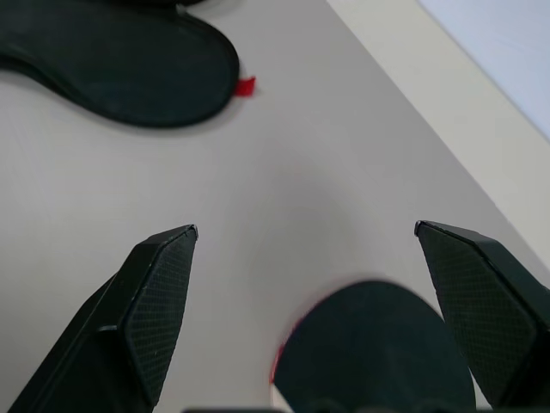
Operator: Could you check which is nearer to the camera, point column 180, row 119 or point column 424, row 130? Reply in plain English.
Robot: Between point column 180, row 119 and point column 424, row 130, the one more in the foreground is point column 180, row 119.
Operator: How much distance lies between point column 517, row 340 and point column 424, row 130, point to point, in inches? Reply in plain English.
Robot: From point column 517, row 340 to point column 424, row 130 it is 14.9 in.
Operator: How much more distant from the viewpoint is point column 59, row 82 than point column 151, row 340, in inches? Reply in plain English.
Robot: The extra depth of point column 59, row 82 over point column 151, row 340 is 7.4 in.
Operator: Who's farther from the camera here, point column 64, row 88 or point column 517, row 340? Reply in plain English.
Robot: Of point column 64, row 88 and point column 517, row 340, the camera is farther from point column 64, row 88.
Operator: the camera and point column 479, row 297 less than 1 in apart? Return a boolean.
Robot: false
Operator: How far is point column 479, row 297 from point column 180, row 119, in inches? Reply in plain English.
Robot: The distance from point column 479, row 297 to point column 180, row 119 is 10.2 in.
